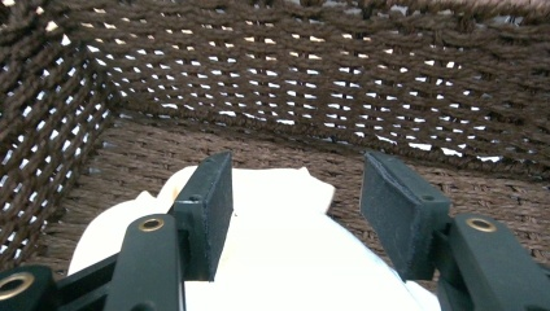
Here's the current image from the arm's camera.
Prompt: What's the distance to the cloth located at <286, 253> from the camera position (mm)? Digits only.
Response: 154

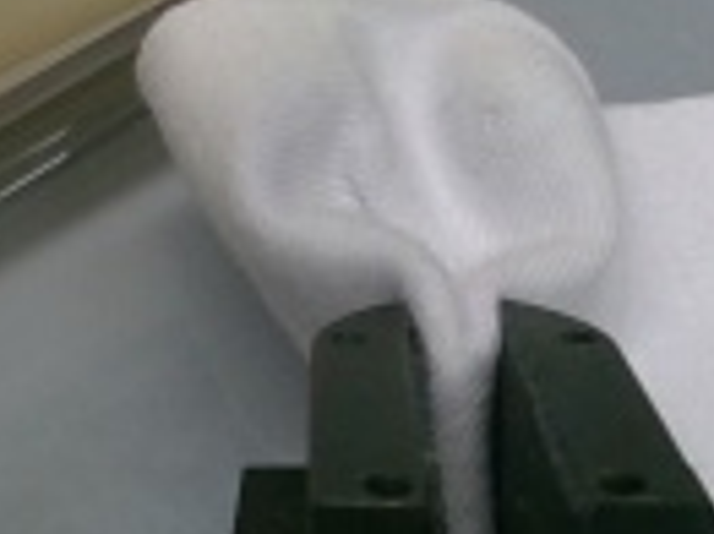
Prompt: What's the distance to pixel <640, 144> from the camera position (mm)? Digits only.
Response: 146

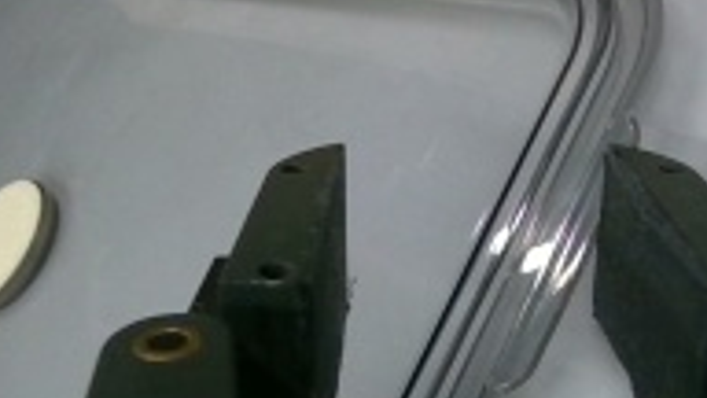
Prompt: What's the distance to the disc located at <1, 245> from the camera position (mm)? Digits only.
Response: 209

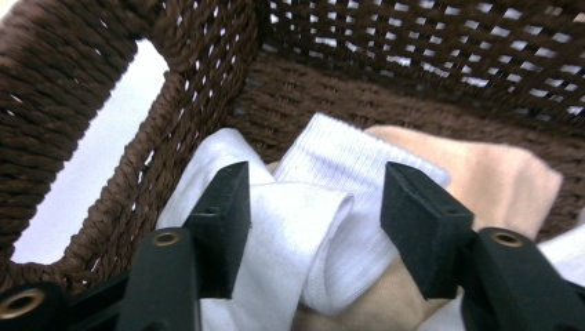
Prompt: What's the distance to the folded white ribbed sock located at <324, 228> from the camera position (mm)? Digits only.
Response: 99

